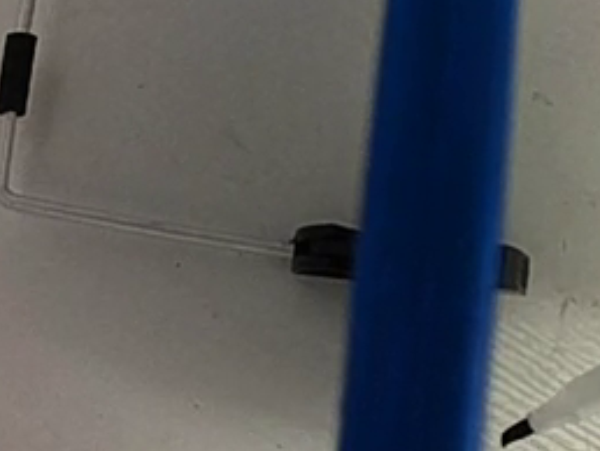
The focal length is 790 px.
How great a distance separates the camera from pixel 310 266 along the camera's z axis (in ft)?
0.811

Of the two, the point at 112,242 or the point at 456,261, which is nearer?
the point at 456,261

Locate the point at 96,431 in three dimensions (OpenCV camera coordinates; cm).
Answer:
(-6.6, 6.5, 24.3)

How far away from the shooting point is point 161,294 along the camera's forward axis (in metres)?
0.250

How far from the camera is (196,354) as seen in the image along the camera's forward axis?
0.811 feet

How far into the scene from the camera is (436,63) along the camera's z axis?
0.045m

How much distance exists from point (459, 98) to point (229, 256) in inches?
8.29

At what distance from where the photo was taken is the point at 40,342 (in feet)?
0.810

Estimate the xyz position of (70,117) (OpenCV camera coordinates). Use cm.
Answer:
(-7.8, -3.5, 25.9)

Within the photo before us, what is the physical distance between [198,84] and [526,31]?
0.386 feet

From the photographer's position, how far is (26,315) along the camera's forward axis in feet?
0.815

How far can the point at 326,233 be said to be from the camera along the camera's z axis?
249 mm

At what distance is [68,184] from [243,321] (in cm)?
7.3

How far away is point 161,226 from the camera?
0.253 m

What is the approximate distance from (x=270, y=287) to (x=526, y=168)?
95 millimetres
